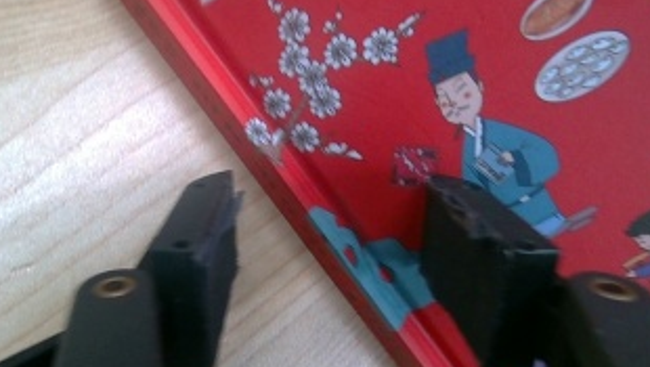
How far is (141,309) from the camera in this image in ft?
0.195

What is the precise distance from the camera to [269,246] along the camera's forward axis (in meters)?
0.114

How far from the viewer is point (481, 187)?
0.096 m

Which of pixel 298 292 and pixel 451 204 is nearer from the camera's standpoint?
pixel 451 204

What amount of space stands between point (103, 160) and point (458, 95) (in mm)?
77

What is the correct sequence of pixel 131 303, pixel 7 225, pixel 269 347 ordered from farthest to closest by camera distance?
pixel 269 347
pixel 7 225
pixel 131 303

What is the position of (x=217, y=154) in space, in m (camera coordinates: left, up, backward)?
(0.027, 0.007, -0.113)

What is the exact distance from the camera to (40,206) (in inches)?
3.52

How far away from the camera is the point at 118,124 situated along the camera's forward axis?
0.102 meters

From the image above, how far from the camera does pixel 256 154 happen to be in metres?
0.097

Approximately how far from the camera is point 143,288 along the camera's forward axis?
0.064 meters

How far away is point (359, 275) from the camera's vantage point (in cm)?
10.1

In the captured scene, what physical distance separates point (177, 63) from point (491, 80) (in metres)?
0.070

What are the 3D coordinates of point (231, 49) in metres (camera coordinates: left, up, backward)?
(0.020, 0.028, -0.096)

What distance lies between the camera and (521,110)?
0.303ft

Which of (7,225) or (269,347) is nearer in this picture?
(7,225)

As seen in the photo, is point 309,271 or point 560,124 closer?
point 560,124

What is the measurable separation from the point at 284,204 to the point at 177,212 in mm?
37

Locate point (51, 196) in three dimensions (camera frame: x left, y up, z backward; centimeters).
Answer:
(5.8, -0.3, -9.1)

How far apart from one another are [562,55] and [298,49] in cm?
4.9

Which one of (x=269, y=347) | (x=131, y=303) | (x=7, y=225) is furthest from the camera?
(x=269, y=347)

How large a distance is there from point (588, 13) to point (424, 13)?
0.090 feet

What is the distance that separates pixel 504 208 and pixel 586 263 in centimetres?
2.9
